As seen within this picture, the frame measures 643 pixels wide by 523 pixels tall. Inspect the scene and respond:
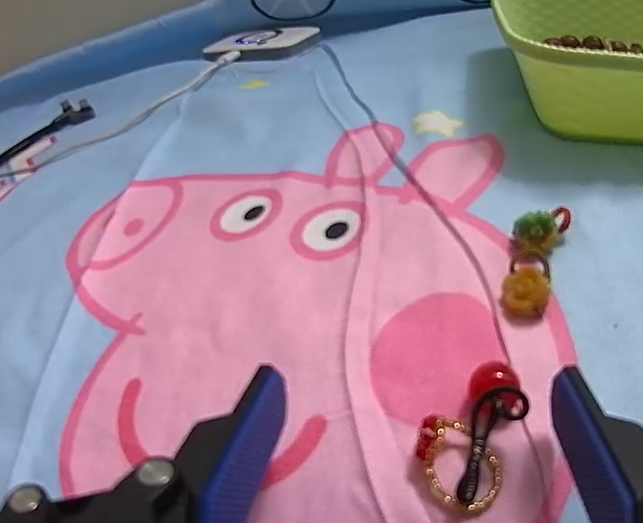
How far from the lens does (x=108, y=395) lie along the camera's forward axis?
0.160 meters

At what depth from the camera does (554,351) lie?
134 mm

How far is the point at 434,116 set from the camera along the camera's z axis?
244 millimetres

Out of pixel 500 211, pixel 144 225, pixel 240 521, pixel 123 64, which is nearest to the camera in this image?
pixel 240 521

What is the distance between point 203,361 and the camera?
0.162 metres

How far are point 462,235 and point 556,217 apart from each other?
0.037 metres

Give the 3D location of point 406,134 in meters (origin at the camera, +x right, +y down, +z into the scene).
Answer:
(0.041, -0.064, 0.236)

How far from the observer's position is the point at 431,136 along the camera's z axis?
0.230 m

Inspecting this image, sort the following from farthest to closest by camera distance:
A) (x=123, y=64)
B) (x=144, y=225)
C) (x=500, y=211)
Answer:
1. (x=123, y=64)
2. (x=144, y=225)
3. (x=500, y=211)

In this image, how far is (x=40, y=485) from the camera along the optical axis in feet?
0.450

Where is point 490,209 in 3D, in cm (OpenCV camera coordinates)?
(6.7, -2.1, 18.4)

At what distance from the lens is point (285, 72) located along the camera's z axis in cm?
32.9

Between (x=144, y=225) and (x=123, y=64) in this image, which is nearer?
(x=144, y=225)

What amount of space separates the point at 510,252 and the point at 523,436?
0.072 meters

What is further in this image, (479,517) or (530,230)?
(530,230)

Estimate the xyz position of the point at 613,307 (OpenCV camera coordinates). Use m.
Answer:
(0.095, 0.015, 0.138)

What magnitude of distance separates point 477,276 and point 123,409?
133 mm

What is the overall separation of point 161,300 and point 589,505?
165 millimetres

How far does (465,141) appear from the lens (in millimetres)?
221

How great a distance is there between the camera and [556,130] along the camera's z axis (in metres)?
0.211

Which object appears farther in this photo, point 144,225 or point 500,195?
point 144,225

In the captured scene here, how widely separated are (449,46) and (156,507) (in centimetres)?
33.3

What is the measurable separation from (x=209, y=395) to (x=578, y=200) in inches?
6.28
